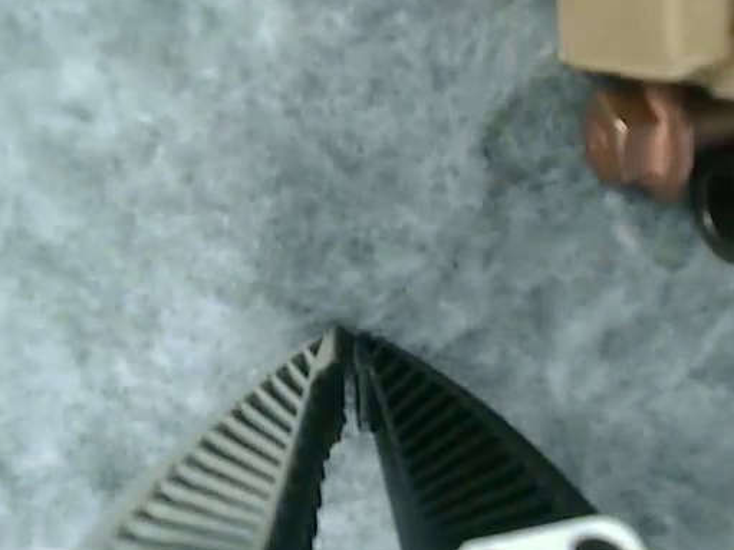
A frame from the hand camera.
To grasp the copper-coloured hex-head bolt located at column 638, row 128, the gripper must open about 1.5 centimeters.
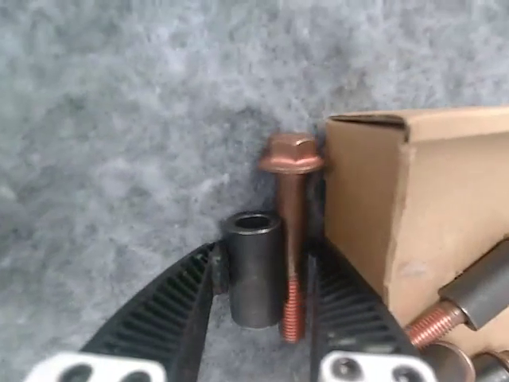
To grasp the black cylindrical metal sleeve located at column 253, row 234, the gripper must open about 1.7 centimeters.
